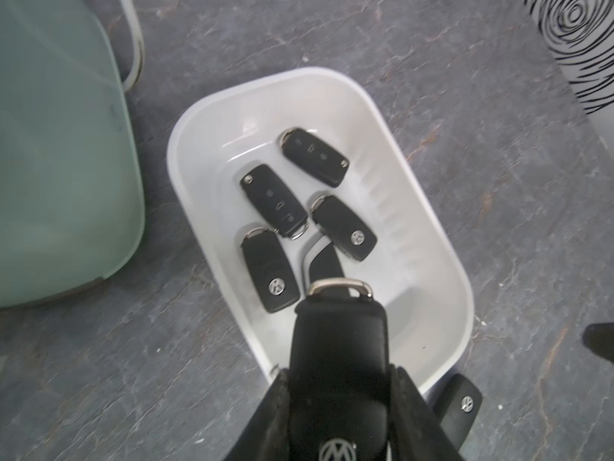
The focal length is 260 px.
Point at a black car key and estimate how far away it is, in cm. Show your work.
Location: (305, 149)
Edges: (283, 134), (343, 177)
Apparent size = √((343 − 283)² + (177 − 134)²) = 74 px
Real size ≈ 7.2 cm
Depth = focal length × real size ÷ apparent size = 260 × 7.2 ÷ 74 = 25.3 cm
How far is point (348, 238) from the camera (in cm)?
24.0
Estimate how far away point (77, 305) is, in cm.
19.4
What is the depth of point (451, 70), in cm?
34.4
